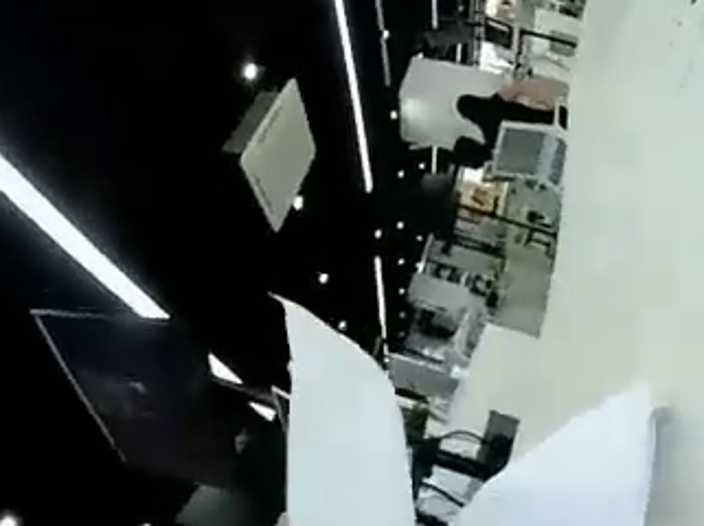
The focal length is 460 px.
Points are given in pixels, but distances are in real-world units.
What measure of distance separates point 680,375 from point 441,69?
602.4 cm

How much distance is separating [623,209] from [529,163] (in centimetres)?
254.2

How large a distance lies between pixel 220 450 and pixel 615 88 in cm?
99.0

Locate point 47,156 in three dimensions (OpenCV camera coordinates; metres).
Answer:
(-1.538, -0.632, 1.990)

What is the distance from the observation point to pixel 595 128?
0.573m

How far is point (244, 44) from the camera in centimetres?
320.4

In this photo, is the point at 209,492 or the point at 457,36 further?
the point at 457,36

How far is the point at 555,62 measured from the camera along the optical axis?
292.6 centimetres

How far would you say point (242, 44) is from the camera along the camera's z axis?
3.187 m

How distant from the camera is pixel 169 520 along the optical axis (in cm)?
367.0

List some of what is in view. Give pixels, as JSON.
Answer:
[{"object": "thin white sheet", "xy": [345, 421]}]

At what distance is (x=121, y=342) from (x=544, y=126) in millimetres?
2541

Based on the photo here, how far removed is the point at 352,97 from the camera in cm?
482.2

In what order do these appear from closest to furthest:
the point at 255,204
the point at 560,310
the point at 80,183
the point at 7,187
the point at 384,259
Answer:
the point at 560,310, the point at 7,187, the point at 80,183, the point at 255,204, the point at 384,259

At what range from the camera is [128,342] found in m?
0.733

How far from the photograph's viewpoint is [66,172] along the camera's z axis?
2131 mm

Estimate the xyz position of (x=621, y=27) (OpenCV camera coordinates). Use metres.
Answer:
(0.339, -0.308, 0.449)

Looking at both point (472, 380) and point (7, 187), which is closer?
point (7, 187)
